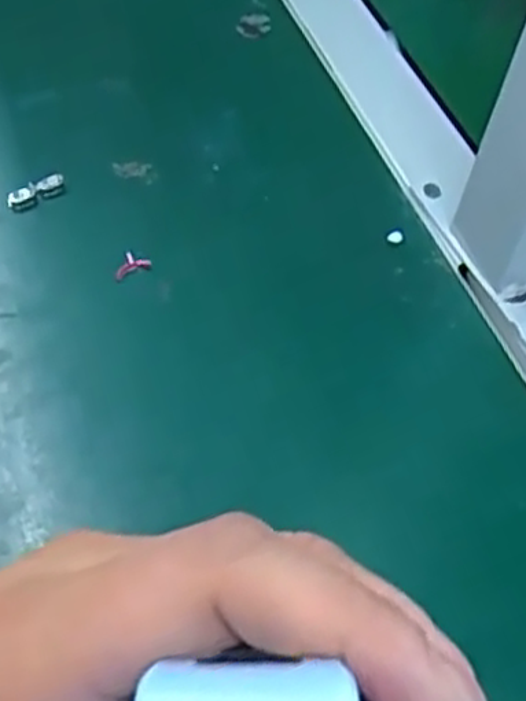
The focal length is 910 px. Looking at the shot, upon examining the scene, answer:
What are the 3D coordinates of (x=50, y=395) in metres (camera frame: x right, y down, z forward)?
(-0.075, 0.016, 0.320)

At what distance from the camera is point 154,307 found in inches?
13.59

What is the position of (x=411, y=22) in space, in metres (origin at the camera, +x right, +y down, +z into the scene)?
(0.088, -0.194, 0.526)

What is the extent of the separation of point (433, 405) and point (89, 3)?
0.267 m

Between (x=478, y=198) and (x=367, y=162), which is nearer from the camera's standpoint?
(x=478, y=198)

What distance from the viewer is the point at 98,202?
0.375 m

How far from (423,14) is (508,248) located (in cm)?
23.6

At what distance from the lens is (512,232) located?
34.1cm

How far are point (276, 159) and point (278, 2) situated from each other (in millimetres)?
120

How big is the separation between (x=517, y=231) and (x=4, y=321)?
0.631 ft

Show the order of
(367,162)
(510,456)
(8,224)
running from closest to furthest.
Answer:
(510,456) → (8,224) → (367,162)

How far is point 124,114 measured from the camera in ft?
1.331

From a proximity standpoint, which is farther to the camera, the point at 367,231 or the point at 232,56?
the point at 232,56

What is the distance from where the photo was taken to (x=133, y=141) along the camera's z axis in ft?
1.302

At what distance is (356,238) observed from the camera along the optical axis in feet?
1.232

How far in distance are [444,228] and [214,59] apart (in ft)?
0.481

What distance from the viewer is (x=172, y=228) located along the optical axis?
0.369 metres

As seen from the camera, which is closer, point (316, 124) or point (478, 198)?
point (478, 198)

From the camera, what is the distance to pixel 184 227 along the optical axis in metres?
0.369

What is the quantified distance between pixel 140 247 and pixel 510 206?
0.142 metres

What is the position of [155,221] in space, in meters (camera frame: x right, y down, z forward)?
(-0.044, -0.053, 0.371)

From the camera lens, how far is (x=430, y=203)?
1.278 feet

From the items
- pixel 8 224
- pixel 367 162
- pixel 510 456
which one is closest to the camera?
pixel 510 456
